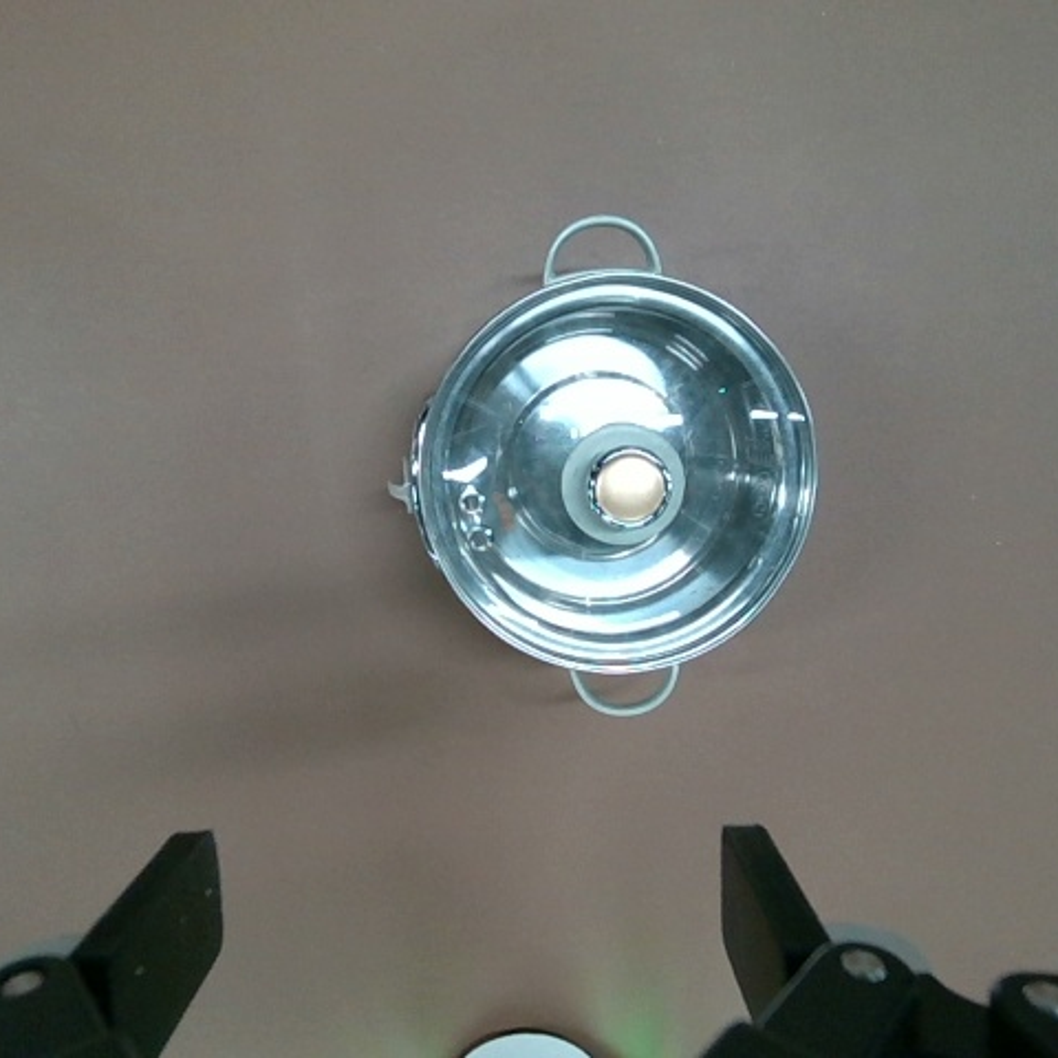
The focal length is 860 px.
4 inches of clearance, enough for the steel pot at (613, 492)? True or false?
False
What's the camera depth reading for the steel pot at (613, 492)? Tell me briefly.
Approximately 18.4 inches.
